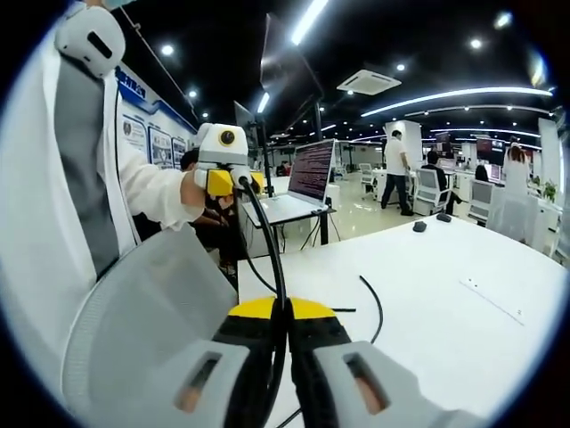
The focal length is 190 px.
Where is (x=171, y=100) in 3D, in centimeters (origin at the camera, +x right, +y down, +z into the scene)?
(-199.6, -202.5, 239.5)

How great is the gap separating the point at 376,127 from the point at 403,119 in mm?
1099

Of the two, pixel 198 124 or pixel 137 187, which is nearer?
pixel 137 187

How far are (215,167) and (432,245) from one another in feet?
2.488

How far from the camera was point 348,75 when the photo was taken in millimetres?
2253

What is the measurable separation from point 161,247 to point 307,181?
60.0cm

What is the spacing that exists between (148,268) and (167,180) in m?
0.167

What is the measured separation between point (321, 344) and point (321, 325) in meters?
0.016

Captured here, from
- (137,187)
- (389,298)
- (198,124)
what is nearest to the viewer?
(137,187)

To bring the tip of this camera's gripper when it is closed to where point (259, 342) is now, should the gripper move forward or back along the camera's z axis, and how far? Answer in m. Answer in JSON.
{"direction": "back", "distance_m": 0.062}

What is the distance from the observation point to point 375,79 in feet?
7.300

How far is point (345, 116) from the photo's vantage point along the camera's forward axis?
14.831 ft

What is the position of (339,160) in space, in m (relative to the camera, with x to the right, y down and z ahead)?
(1.629, -1.619, 5.256)

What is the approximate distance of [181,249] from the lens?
0.349 metres

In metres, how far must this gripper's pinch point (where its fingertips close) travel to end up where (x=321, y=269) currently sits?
0.444

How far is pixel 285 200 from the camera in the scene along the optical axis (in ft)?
2.770

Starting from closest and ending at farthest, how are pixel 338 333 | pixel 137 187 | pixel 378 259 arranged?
pixel 338 333
pixel 137 187
pixel 378 259

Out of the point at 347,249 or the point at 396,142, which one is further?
the point at 396,142

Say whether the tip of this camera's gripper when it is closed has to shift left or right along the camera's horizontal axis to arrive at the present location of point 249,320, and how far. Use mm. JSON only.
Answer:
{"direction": "left", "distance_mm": 21}

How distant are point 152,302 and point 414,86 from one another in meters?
4.511

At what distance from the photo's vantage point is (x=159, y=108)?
2.080 metres

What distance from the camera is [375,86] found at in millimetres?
2461

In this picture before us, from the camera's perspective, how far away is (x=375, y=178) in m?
4.042

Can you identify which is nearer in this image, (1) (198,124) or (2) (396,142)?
(2) (396,142)

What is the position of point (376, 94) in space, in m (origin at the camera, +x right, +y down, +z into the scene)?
(2.119, -2.794, 3.320)

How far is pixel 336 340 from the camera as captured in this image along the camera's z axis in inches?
2.48

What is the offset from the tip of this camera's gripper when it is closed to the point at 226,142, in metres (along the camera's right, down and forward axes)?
(-0.094, -0.174, 0.138)
